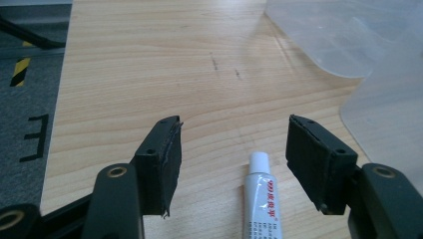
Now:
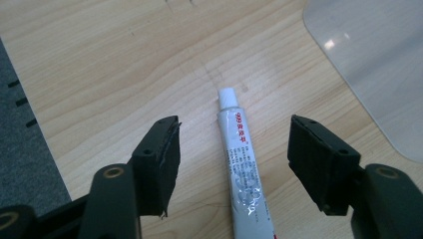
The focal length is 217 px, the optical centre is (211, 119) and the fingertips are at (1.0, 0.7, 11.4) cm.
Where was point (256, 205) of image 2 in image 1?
out of view
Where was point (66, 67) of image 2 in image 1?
[106, 94]
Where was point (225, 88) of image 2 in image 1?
[259, 152]
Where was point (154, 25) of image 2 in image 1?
[199, 83]
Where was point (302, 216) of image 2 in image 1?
out of view
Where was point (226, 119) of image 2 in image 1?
[256, 185]
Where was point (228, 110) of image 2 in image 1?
[261, 174]
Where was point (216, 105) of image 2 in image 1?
[245, 169]
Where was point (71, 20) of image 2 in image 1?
[129, 61]
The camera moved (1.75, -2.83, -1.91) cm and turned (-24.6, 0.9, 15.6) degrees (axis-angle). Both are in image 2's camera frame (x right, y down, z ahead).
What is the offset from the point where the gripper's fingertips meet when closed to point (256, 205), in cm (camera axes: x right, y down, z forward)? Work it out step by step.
In image 1: out of view, so can't triangulate
Depth by eye: about 15.1 cm
Right of the camera = (x - centre x) * depth / focal length = (256 - 211) * 15.1 / 217 = 3.1 cm
Down from the camera = (y - centre y) * depth / focal length = (205 - 119) * 15.1 / 217 = 6.0 cm
From the fingertips = (right, down, depth) - fingertips = (3.1, 6.0, 15.1) - (1.0, 0.7, 11.4) = (2.1, 5.3, 3.7) cm
Between the fingers? no
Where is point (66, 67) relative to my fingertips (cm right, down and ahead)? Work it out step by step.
In image 1: (106, 94)
Lens distortion: small
With the camera's turn undone = (106, 94) rotated by (24.6, -0.9, -15.6) degrees = (71, 25)
Disparity in y = 25 - 67 = -42 px
Pixels from centre = 25 - 119 = -94 px
Depth = (focal length * move down - pixels from centre * move ahead) / disparity = (217 * (-2.83) - (-94) * (-1.91)) / (-42) = (-614.11 - 179.54) / (-42) = -793.65 / (-42) = 18.9 cm
Right of the camera: about -12.8 cm
Down from the camera: about -4.6 cm
From the fingertips = (right, down, depth) - fingertips = (-12.8, -4.6, 18.9) - (1.0, 0.7, 11.4) = (-13.8, -5.3, 7.5) cm
Between the fingers? no
